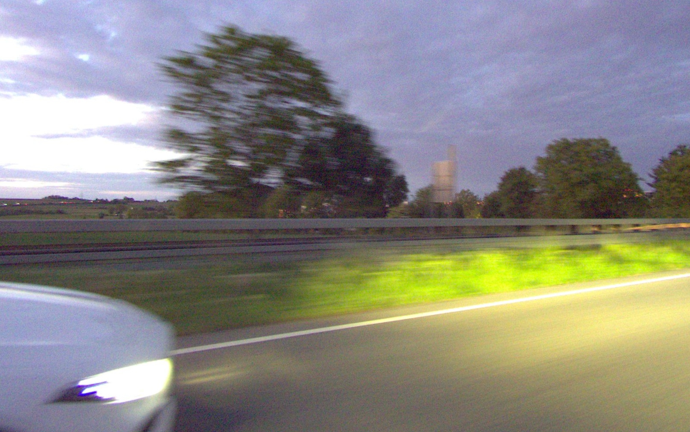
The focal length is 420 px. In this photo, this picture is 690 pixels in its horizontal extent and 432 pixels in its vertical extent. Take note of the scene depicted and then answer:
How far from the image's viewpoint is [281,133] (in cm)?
2241

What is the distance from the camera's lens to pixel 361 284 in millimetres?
7525

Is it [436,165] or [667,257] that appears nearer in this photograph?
[667,257]

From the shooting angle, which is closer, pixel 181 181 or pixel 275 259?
pixel 275 259

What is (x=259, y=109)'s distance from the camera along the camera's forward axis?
21931 millimetres

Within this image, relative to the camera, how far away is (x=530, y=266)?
9534mm

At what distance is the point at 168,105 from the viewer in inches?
774

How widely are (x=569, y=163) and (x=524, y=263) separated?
4410 cm

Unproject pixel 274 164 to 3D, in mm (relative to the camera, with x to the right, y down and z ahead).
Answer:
(-3398, -2376, 20266)

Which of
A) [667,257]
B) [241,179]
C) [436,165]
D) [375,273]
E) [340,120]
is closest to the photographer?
[375,273]

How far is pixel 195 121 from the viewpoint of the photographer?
23.6 meters

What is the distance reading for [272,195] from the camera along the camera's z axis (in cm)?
2339

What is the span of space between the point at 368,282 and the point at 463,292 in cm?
167

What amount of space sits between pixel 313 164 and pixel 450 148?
10096 mm

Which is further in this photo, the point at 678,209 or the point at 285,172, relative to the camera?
the point at 678,209

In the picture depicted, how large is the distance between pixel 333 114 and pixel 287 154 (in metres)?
3.51

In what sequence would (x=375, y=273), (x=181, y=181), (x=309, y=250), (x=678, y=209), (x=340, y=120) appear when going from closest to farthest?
(x=375, y=273) < (x=309, y=250) < (x=181, y=181) < (x=340, y=120) < (x=678, y=209)

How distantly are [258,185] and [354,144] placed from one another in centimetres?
556

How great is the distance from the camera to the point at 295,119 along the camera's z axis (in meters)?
21.9

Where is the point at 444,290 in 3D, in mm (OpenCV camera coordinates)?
(1635, 1180, 7082)

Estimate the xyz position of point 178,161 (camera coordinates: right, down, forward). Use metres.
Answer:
(-7.71, -2.40, 19.52)

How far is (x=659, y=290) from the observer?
7920 millimetres

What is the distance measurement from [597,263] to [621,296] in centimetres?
295
